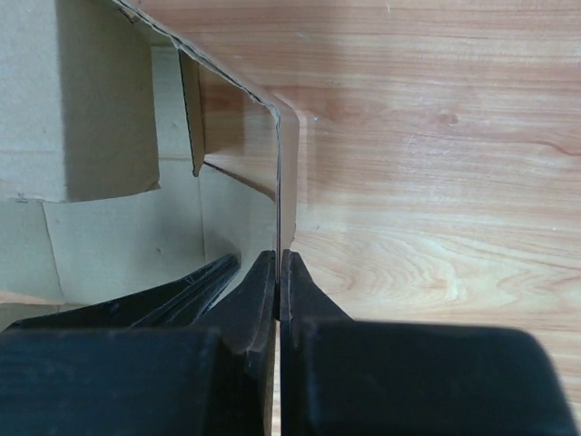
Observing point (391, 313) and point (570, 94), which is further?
point (391, 313)

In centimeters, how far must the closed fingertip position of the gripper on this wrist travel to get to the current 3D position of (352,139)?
8.8

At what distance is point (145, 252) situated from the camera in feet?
0.790

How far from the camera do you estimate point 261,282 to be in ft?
0.354

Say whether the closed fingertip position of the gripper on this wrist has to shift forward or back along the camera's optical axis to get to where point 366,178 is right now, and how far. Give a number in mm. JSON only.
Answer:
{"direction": "forward", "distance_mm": 56}

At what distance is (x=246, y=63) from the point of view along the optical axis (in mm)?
195

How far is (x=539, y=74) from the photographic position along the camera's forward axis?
0.583 feet

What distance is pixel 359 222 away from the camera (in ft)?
0.702

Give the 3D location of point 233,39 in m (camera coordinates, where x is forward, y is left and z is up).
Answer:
(0.192, 0.028, 0.089)

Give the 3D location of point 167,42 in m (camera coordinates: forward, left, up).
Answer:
(0.194, 0.062, 0.089)

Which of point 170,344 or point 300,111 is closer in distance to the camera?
point 170,344

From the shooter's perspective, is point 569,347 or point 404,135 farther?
point 569,347

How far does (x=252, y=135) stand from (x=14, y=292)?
0.211 m

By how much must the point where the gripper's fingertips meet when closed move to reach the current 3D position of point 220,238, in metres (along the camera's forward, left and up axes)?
(0.081, 0.031, 0.005)

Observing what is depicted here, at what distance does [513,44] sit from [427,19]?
1.57 inches

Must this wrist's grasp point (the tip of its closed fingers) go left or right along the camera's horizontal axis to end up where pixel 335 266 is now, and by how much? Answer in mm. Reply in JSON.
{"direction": "right", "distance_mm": 37}

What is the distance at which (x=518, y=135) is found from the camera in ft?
0.616

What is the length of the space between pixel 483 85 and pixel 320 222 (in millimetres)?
103

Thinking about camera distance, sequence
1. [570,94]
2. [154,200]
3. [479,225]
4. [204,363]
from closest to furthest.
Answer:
[204,363]
[570,94]
[479,225]
[154,200]

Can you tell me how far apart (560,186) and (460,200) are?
0.046 m

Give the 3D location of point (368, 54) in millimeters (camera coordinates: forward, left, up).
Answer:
(186, -37, 78)

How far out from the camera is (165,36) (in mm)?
189

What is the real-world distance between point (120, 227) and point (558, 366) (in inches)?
10.62

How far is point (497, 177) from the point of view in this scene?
19.6 centimetres

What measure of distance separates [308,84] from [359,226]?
80mm

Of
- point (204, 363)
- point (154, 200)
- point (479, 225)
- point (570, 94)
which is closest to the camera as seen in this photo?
point (204, 363)

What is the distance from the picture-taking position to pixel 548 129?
0.185 m
